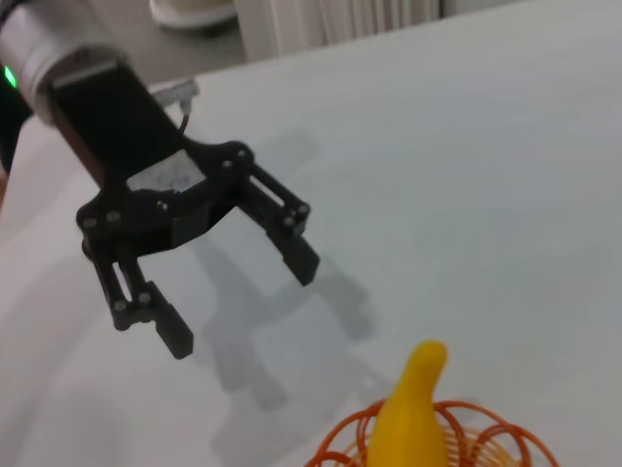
How far off is the basket @ (499, 448) from whoever took this picture (mm)?
Answer:
It's 294 mm away.
Between the basket @ (499, 448) and pixel (99, 245), how far is it (mm)?
Answer:
My estimate is 194 mm.
What distance is pixel (106, 451) from the camera at (mm)?
Answer:
Looks like 363 mm.
Can you estimate how far pixel (31, 151) is from pixel (106, 451) (mm)?
Answer:
It's about 332 mm.
Pixel (477, 150) is how far from the camera (mm)?
Answer:
About 499 mm from the camera.
How far is pixel (404, 143) from where the picture was taken (mm)?
Answer:
522 mm from the camera.
